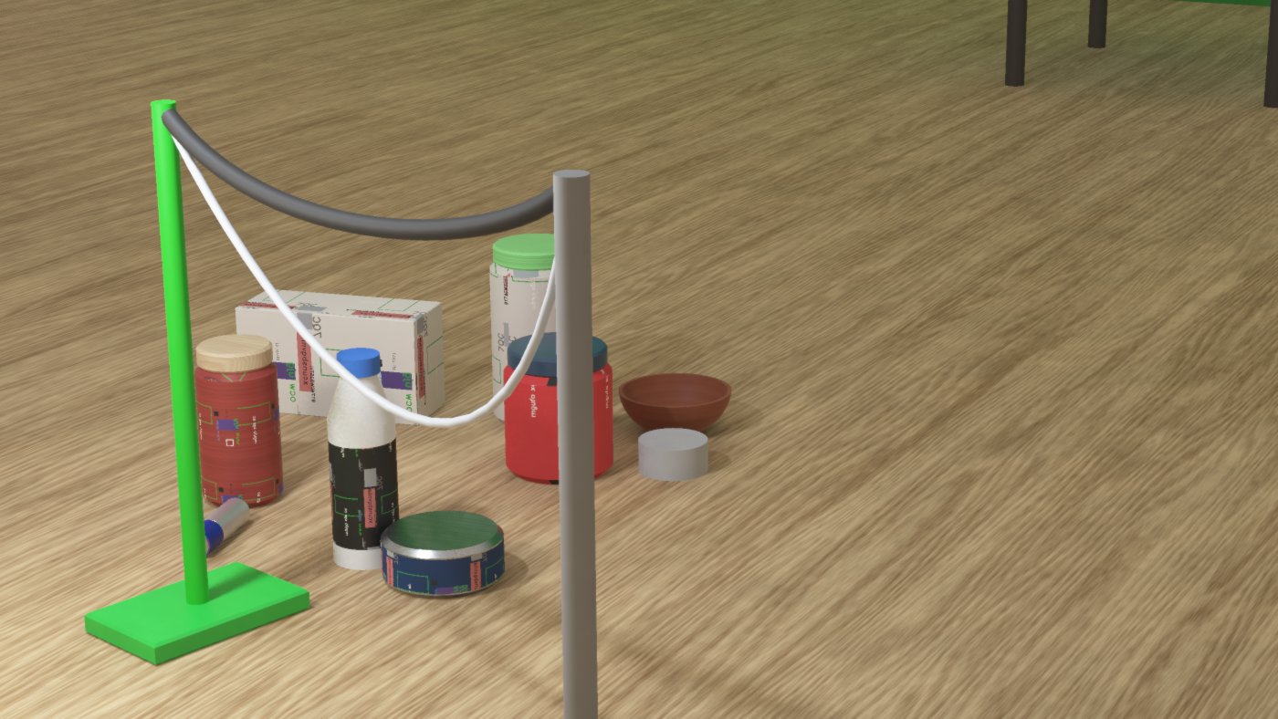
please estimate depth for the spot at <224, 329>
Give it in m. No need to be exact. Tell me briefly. The depth is 2.2m.
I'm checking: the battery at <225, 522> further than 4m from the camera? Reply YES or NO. NO
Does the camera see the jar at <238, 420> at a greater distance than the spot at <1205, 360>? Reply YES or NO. NO
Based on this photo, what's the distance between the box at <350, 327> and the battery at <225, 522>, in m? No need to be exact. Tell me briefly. Somewhere around 0.3m.
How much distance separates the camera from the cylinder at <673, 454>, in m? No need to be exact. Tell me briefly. Maybe 1.8m.
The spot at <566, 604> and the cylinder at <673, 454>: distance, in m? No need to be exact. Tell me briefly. Roughly 0.5m in a straight line.
